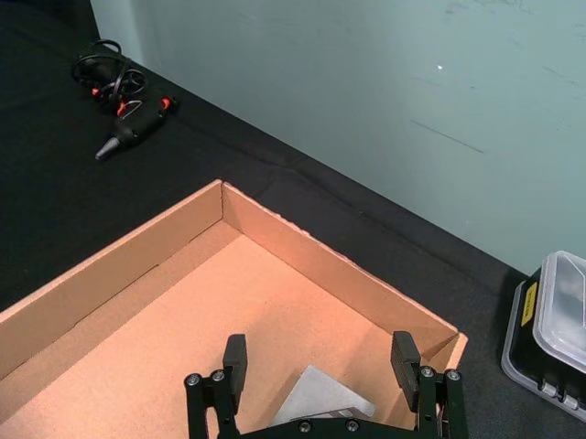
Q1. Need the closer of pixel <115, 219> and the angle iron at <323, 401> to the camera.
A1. It looks like the angle iron at <323, 401> is nearer.

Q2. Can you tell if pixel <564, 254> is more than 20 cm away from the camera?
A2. yep

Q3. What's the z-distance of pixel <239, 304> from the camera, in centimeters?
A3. It's roughly 24.8 cm from the lens.

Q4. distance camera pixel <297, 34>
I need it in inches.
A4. Approximately 24.5 in.

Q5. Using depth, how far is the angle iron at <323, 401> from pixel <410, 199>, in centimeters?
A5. Straight line: 54.1 cm.

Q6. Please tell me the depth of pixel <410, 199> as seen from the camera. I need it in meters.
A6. 0.662 m.

